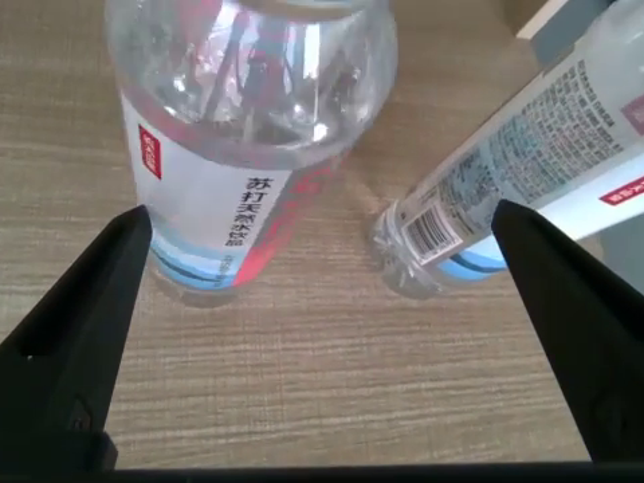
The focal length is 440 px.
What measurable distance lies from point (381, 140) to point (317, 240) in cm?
9.0

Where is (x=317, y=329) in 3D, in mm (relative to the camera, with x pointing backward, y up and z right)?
(-233, -47, -3)

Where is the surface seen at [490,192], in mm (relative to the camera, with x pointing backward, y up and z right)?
(-167, 18, 62)

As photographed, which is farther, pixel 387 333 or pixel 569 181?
pixel 387 333

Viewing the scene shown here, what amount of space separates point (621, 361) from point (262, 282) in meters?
0.17

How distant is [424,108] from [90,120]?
22.1 cm

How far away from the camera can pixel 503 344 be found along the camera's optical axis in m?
0.27

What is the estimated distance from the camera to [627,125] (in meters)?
0.12

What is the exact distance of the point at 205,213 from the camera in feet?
0.35

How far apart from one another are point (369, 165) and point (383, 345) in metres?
0.11

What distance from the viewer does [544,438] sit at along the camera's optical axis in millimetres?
254

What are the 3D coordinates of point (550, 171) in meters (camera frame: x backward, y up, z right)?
(-0.144, 0.022, 0.072)

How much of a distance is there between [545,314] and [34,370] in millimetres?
102

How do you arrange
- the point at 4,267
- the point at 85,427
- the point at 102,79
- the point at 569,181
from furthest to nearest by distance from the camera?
the point at 102,79
the point at 4,267
the point at 569,181
the point at 85,427

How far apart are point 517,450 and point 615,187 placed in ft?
0.57

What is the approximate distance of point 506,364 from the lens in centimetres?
26.4

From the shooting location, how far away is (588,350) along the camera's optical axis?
0.284 feet

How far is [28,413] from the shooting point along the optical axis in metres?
0.06

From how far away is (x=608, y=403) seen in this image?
8.2cm

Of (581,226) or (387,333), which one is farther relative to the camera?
(387,333)

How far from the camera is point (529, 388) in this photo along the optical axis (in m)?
0.26

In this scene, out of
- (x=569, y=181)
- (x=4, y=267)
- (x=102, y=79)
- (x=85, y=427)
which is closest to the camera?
(x=85, y=427)
